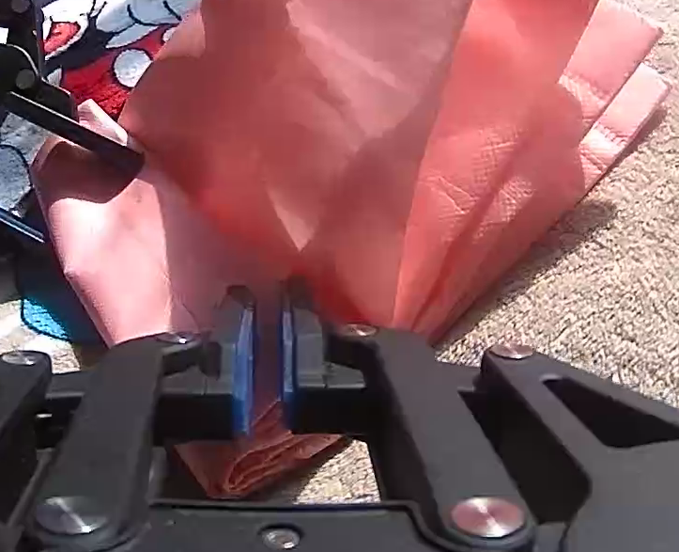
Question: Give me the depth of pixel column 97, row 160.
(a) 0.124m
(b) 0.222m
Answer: b

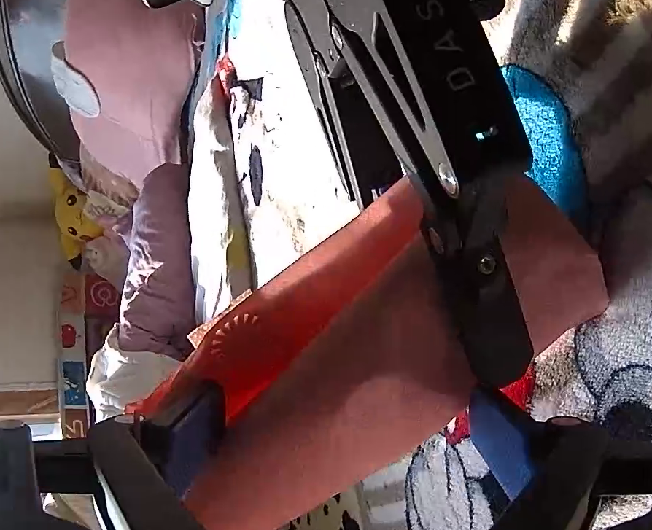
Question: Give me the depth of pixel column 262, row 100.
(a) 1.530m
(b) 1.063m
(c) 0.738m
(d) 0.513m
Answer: d

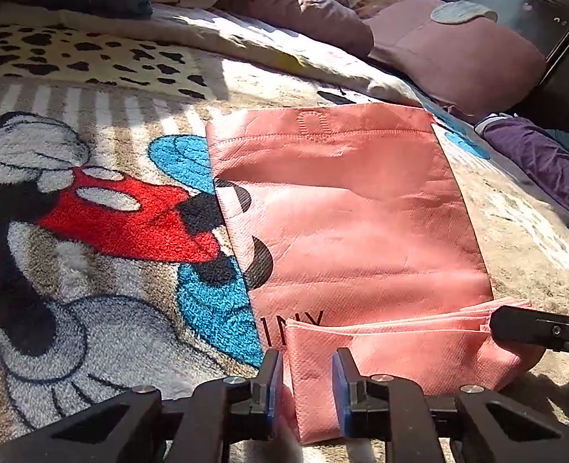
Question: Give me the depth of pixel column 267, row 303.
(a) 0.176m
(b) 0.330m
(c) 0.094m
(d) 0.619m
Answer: a

